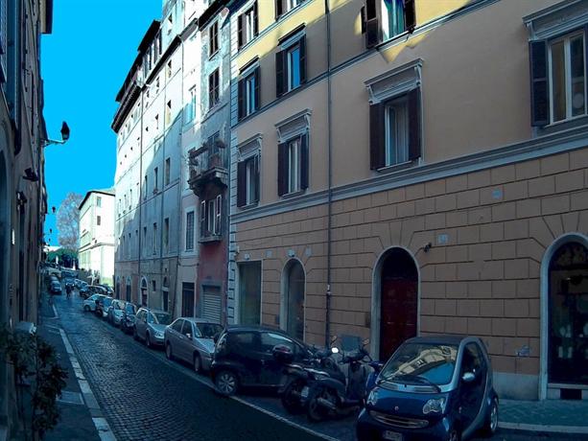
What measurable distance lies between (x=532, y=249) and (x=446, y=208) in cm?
235

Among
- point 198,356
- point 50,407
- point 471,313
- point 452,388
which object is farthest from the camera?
point 198,356

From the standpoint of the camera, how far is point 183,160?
30.2 m

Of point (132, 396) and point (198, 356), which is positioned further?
point (198, 356)

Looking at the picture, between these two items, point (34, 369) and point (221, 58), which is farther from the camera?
point (221, 58)

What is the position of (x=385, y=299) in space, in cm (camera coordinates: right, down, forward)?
(234, 203, 1498)

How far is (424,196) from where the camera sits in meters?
13.8

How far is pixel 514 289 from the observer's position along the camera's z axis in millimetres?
11555

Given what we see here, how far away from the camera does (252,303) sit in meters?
21.8

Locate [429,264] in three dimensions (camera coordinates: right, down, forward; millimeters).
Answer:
(3120, 1007, 13469)

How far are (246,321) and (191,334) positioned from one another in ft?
17.4

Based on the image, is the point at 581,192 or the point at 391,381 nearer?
the point at 391,381

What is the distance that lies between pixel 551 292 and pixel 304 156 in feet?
29.9

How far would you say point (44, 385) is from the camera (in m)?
6.15

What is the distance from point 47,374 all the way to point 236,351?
6.94 m

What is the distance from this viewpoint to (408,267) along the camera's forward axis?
14.4 meters

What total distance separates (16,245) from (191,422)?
514cm

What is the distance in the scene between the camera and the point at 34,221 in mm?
21953

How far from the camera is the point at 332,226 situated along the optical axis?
55.6 feet

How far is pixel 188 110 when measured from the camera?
30109 mm

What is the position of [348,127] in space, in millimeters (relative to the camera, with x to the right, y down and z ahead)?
(1538, -2603, 16422)

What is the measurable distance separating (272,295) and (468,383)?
11.8 metres

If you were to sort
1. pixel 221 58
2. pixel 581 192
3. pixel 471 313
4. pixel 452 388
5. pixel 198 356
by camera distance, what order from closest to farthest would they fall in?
pixel 452 388 → pixel 581 192 → pixel 471 313 → pixel 198 356 → pixel 221 58
